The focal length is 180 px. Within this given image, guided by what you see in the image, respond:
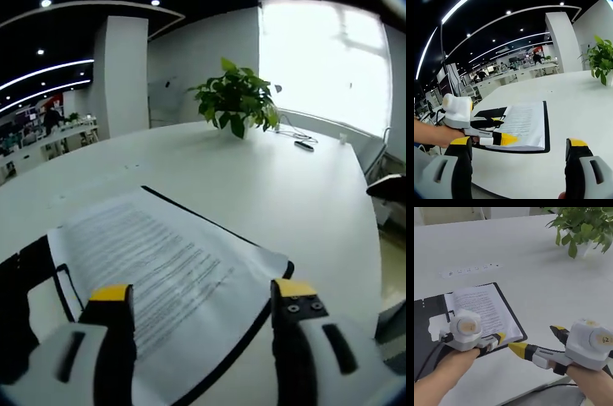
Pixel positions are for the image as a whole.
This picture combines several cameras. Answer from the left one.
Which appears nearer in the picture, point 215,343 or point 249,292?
point 215,343

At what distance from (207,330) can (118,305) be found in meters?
0.088

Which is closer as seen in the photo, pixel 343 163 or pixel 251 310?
pixel 251 310

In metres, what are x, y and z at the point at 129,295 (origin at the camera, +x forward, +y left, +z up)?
(0.086, 0.042, -0.053)

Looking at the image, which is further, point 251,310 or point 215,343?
point 251,310

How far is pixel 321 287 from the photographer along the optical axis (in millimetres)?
160

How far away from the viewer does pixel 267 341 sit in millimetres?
118

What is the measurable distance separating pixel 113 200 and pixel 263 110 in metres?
0.689

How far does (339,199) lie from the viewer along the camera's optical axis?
333 millimetres

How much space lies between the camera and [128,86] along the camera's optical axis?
214.0 cm

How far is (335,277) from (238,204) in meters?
0.202

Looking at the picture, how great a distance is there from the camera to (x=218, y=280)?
168 millimetres

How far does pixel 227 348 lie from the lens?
107mm

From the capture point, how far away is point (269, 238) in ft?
0.779

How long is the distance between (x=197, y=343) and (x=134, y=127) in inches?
118.80

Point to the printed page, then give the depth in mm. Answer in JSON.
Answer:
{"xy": [158, 254], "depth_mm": 197}

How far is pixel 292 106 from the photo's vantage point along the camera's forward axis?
1788mm

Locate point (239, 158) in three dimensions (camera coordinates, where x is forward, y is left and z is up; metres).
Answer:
(0.524, -0.112, 0.135)
